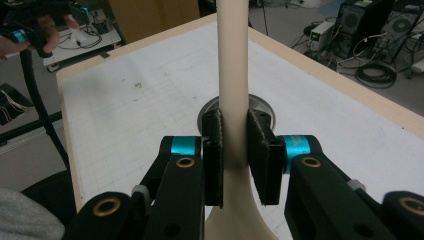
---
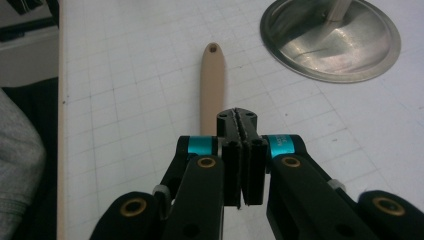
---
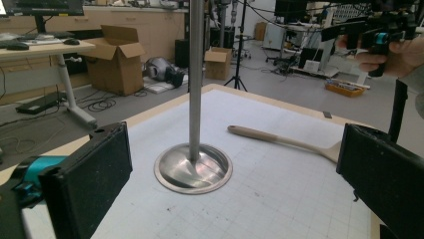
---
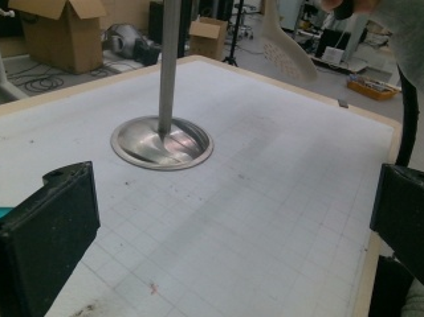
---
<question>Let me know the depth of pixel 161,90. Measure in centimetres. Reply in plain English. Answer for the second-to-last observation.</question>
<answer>Roughly 233.2 cm.</answer>
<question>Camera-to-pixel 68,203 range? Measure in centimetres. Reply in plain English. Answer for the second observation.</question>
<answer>Around 16.9 cm.</answer>
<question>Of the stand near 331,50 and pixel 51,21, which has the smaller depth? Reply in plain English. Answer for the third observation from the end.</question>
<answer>Pretty sure it's the stand near 331,50.</answer>
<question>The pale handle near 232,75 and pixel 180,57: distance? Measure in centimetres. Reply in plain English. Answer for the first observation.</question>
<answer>About 52.2 cm.</answer>
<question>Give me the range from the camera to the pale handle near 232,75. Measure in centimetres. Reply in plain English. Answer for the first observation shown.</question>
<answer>9.9 cm.</answer>
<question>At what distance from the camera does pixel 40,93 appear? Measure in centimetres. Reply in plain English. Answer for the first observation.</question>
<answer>About 163.9 cm.</answer>
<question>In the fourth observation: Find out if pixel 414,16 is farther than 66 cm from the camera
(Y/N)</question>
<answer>N.</answer>
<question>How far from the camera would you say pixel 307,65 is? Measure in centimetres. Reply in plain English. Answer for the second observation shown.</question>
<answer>That's 21.5 cm.</answer>
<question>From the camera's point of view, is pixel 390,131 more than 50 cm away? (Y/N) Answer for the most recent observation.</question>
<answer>Y.</answer>
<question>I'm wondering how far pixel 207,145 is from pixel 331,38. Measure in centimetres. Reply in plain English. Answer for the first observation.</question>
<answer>Around 185.2 cm, point to point.</answer>
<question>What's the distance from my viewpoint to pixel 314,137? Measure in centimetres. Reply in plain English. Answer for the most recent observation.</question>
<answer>About 51.8 cm.</answer>
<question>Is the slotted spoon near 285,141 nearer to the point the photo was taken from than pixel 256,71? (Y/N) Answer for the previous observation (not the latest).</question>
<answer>Y.</answer>
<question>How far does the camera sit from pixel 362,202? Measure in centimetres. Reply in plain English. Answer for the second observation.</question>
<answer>Maybe 5.3 cm.</answer>
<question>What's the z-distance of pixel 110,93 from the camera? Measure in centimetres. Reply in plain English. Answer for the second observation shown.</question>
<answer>It's 21.2 cm away.</answer>
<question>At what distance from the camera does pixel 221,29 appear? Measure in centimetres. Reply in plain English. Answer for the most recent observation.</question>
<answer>Somewhere near 266.9 cm.</answer>
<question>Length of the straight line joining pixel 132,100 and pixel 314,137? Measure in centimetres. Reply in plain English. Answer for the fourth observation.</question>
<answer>About 33.8 cm, straight-line.</answer>
